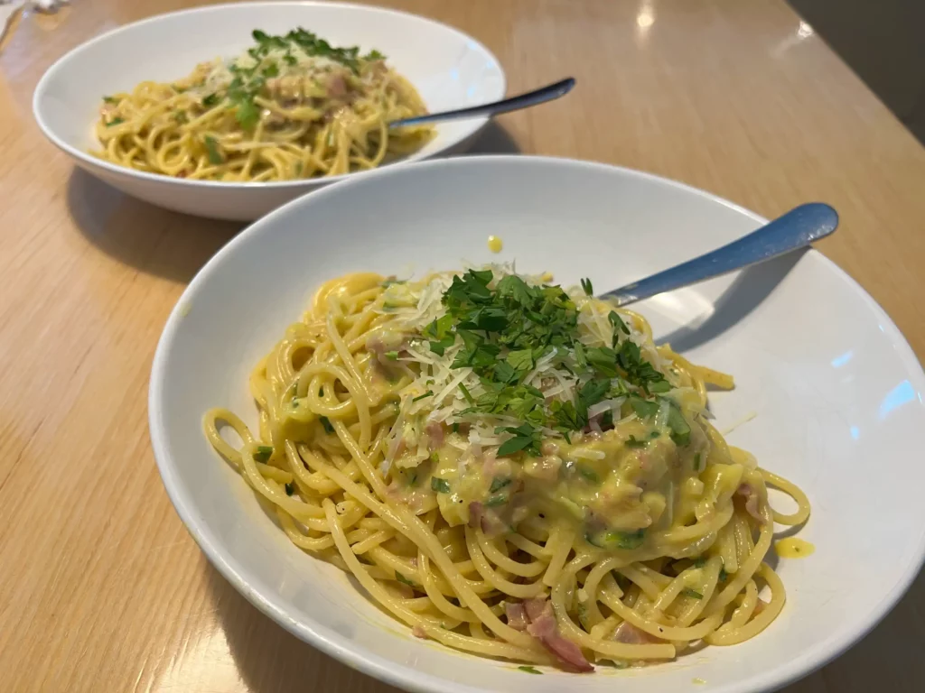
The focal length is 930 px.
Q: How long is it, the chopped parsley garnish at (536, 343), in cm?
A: Roughly 8.5 cm at its longest.
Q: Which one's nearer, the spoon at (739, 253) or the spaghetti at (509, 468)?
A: The spaghetti, it seems.
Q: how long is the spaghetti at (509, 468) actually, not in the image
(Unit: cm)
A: My estimate is 17.5 cm.
